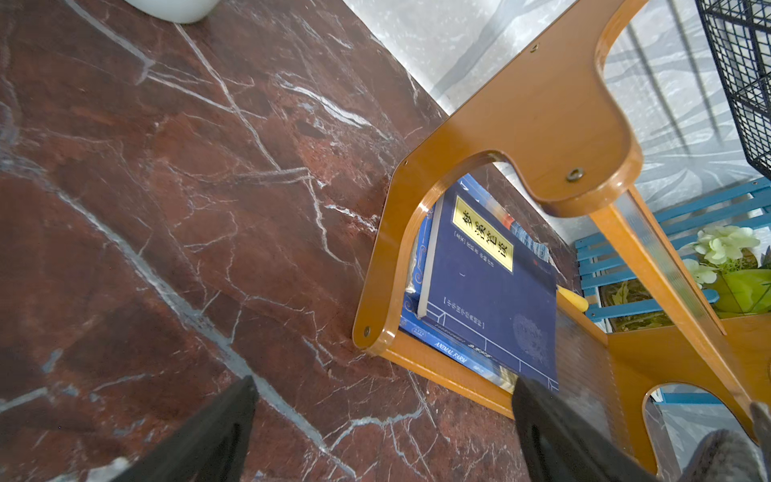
Input: Does the TCP fall short of the yellow label after 20 inches along its heading? Answer yes or no.
Output: No
Input: What's the camera's distance to the dark blue book at 488,293? Roughly is fine. Tell me briefly.
Output: I'd estimate 9 inches.
Input: In order to align with the dark blue book at 488,293, should the arm translate left or right? Tell me briefly.
Output: Right, that's it.
Input: How far does the yellow label sit to either side of the jaws? Roughly is fine. Tell me briefly.
Output: Estimate: 3 inches to the right.
